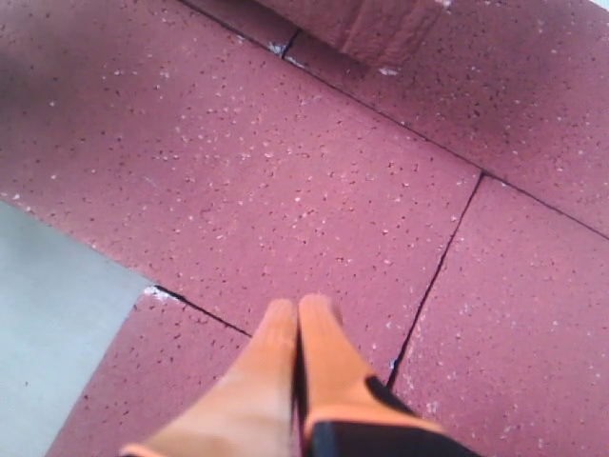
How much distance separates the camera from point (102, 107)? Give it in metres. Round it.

~0.21 m

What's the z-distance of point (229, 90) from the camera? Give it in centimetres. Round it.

~22 cm

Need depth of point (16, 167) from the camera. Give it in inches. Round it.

~8 in

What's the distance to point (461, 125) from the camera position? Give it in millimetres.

~231 mm

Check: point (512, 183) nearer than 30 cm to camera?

yes

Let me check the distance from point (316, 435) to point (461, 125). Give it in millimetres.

~197 mm

